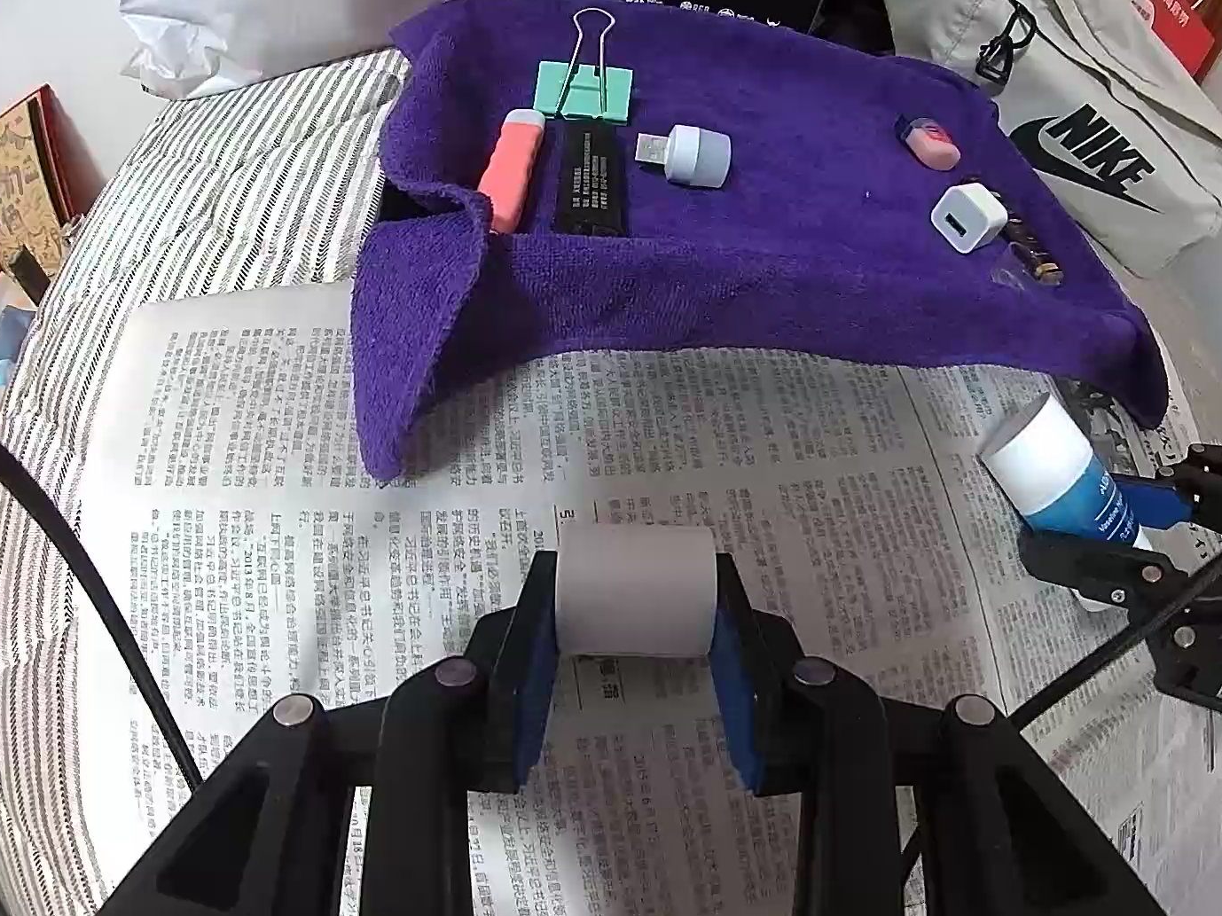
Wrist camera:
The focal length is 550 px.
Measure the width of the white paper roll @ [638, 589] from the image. Close to 3.1 cm.
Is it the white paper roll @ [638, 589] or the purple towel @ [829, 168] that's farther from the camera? I'd go with the purple towel.
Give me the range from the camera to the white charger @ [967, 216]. The depth is 20.3 cm.
